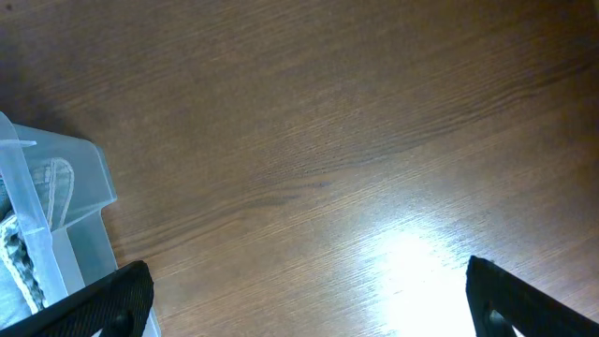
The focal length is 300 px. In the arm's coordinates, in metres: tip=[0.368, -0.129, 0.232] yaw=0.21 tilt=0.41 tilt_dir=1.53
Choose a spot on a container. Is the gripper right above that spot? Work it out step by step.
Container: at (92, 256)
Spot straight below the gripper: (274, 191)
Error right in the image ≈ -0.182 m
Error up in the image ≈ -0.061 m
Image right, in the arm's axes = (cos(yaw), sin(yaw)) = (cos(0.21), sin(0.21)) = (0.978, 0.208)
Image up, in the arm's axes = (-sin(yaw), cos(yaw)) = (-0.208, 0.978)
Move = error right × image right + error up × image up = -0.182 × (0.978, 0.208) + (-0.061) × (-0.208, 0.978) = (-0.165, -0.098) m
New position = tip + move = (0.368, -0.129) + (-0.165, -0.098) = (0.203, -0.227) m
Distance to move = √((-0.165)² + (-0.098)²) = 0.192 m
Lined up (within 0.02 m)? 0.192 ≥ 0.02, so no
